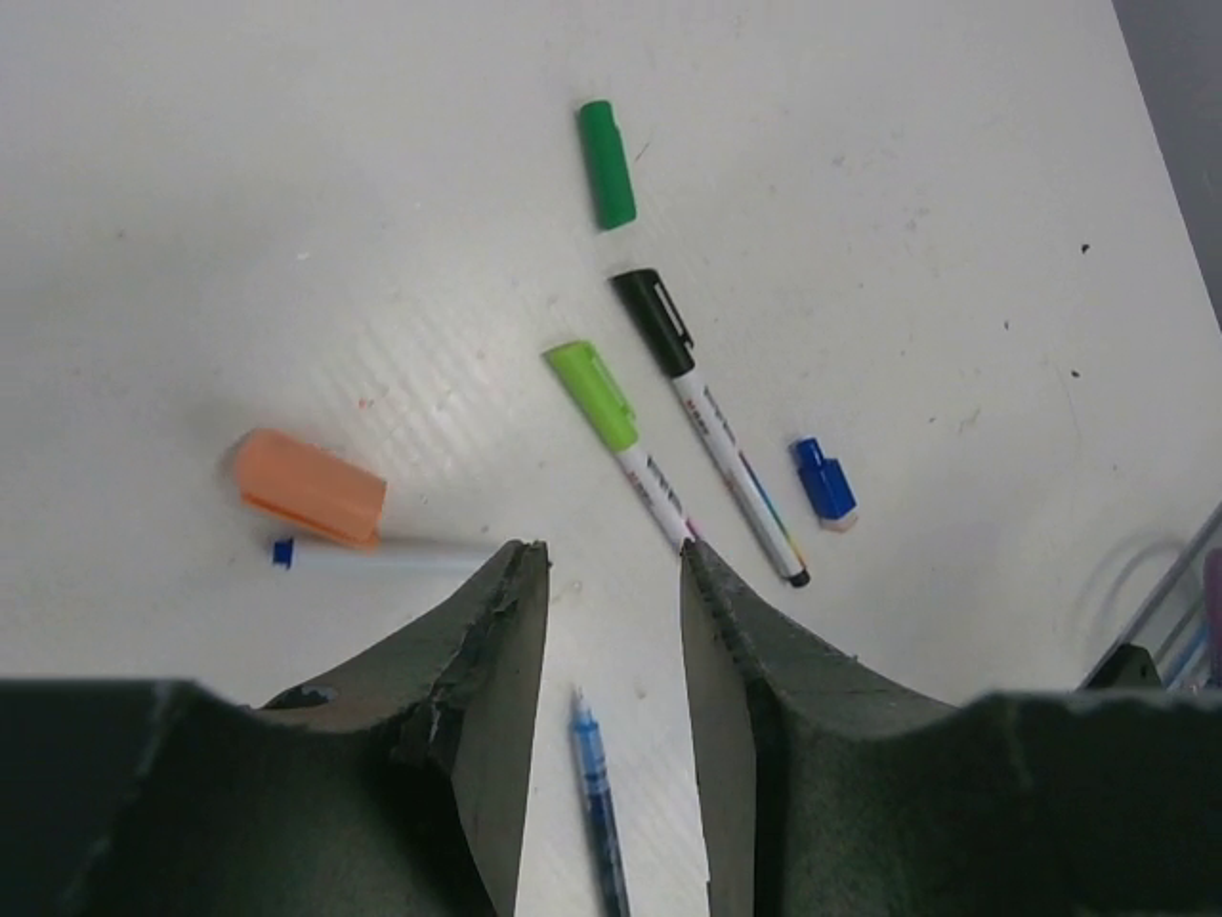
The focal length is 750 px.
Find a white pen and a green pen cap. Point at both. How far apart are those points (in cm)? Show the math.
White pen: pixel (652, 306), depth: about 25.8 cm
Green pen cap: pixel (596, 119), depth: about 24.8 cm
Gap in the image plane: about 6.3 cm
Depth gap = 25.8 - 24.8 = 1.0 cm
Total distance = sqrt(gap in the image plane^2 + depth gap^2) = sqrt(6.3^2 + 1.0^2) = 6.4 cm
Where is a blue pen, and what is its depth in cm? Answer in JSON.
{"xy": [600, 812], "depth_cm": 26.5}
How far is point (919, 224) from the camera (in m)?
0.323
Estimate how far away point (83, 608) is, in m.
0.200
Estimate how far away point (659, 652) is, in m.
0.279
